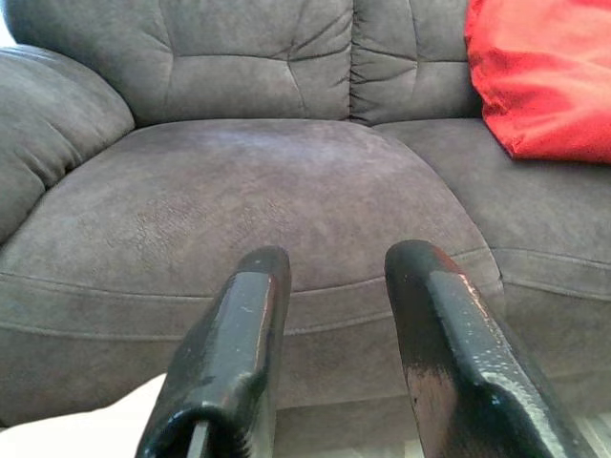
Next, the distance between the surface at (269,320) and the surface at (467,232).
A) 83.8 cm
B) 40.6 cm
B) 40.6 cm
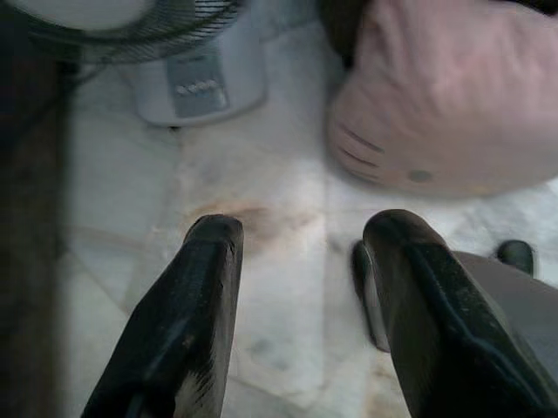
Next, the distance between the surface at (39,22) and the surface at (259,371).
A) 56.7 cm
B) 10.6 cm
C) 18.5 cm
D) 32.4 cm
A) 56.7 cm
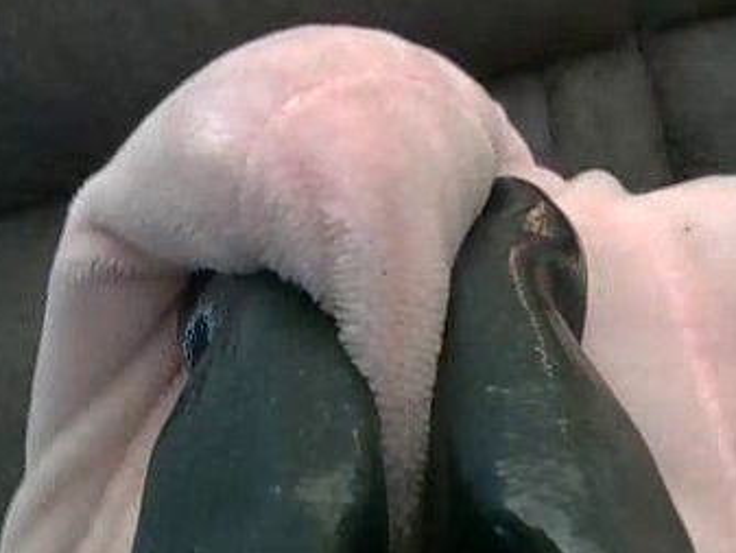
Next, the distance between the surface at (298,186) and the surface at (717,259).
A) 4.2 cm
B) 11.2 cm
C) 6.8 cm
C) 6.8 cm
